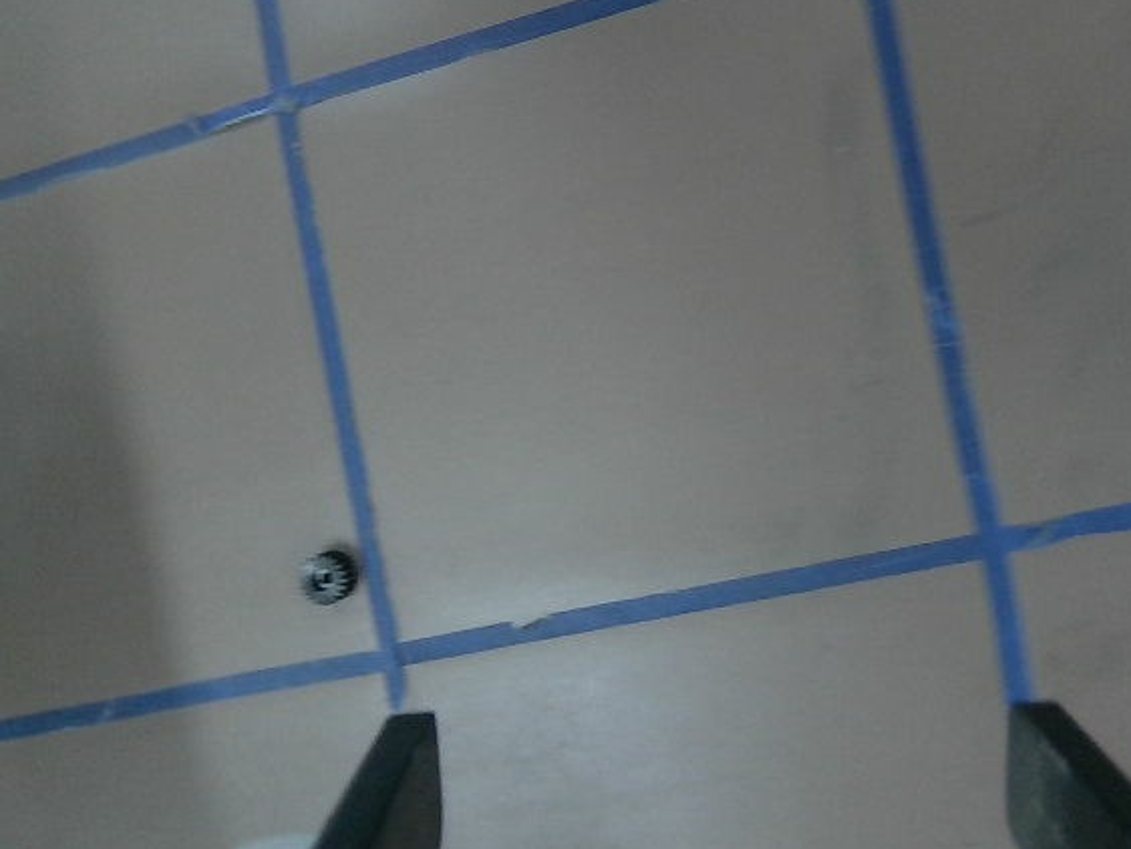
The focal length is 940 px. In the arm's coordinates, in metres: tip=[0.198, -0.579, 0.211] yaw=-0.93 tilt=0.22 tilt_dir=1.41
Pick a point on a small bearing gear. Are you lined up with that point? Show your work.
Small bearing gear: pixel (329, 576)
Going straight down, the gripper lands at: (763, 559)
Gap right in the picture ≈ -0.182 m
Gap up in the picture ≈ -0.008 m
Picture right, in the arm's axes = (cos(yaw), sin(yaw)) = (cos(-0.93), sin(-0.93)) = (0.598, -0.802)
Picture up, in the arm's axes = (-sin(yaw), cos(yaw)) = (0.802, 0.598)
Move = gap right * picture right + gap up * picture up = -0.182 * (0.598, -0.802) + (-0.008) * (0.802, 0.598) = (-0.115, 0.141) m
Goal = tip + move = (0.198, -0.579) + (-0.115, 0.141) = (0.083, -0.438) m
Length of the move = sqrt((-0.115)^2 + 0.141^2) = 0.182 m
Lined up (within 0.02 m)? 0.182 >= 0.02, so no
